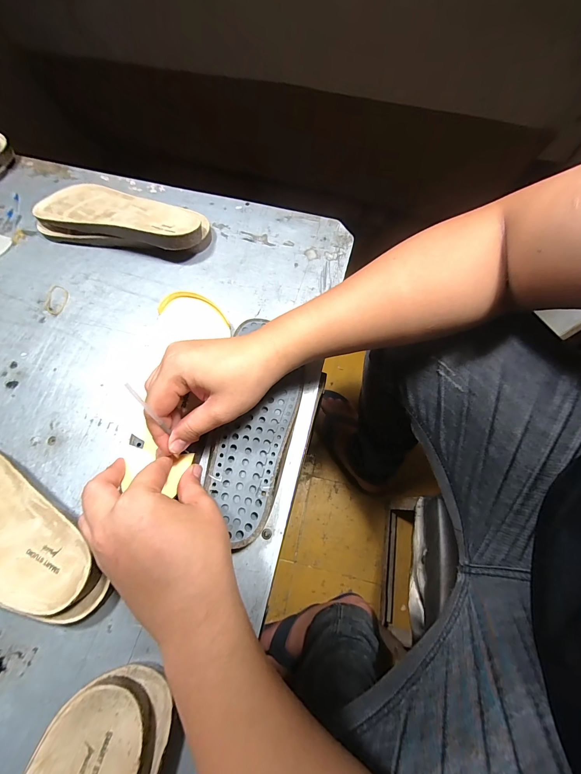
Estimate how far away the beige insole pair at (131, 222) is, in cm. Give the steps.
Edges: (33, 208), (210, 228)
Real size ≈ 27.6 cm
Apparent size = sqrt((210 - 33)^2 + (228 - 208)^2) = 178 px
Focal length ≈ 300 px
Distance = focal length * real size / apparent size = 300 * 27.6 / 178 = 46.5 cm
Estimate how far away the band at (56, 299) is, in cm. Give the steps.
Edges: (62, 287), (50, 315)
Real size ≈ 4.4 cm
Apparent size = sqrt((62 - 50)^2 + (315 - 287)^2) = 30 px
Distance = focal length * real size / apparent size = 300 * 4.4 / 30 = 44.0 cm
